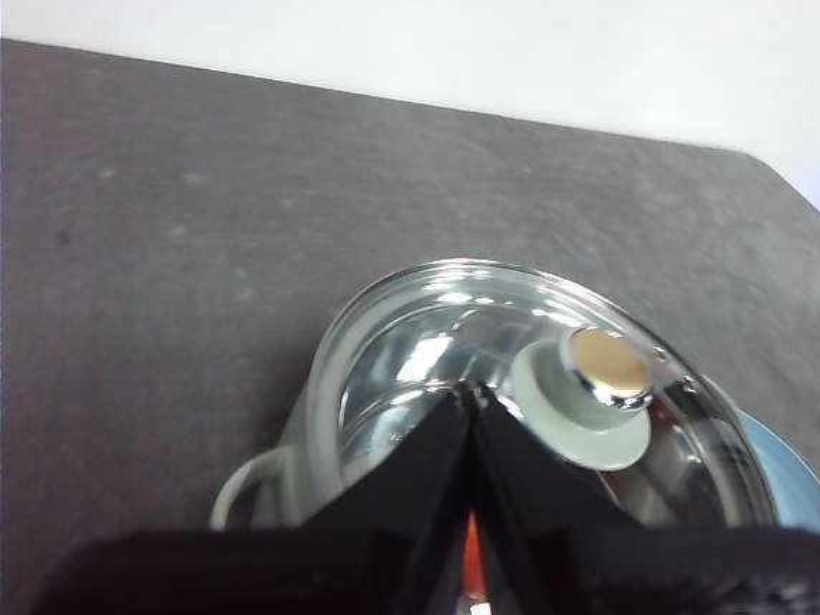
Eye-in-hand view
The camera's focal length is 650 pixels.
Q1. In which horizontal direction in the image should the gripper be moved to line up with the knob seen at (602, 386)? Return JSON.
A1. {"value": "right"}

Q2. Seen from the wrist camera, is moving the lid seen at (416, 359) toward the knob seen at (602, 386) a move to the right or to the left? Return JSON.
A2. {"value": "right"}

Q3. Does the gripper undershoot the lid seen at (416, 359) with its fingertips when it advances 500 mm in its pointing direction? Return JSON.
A3. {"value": false}

Q4. Would going 200 mm forward take the gripper's fingertips beyond the knob seen at (602, 386)? Return JSON.
A4. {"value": true}

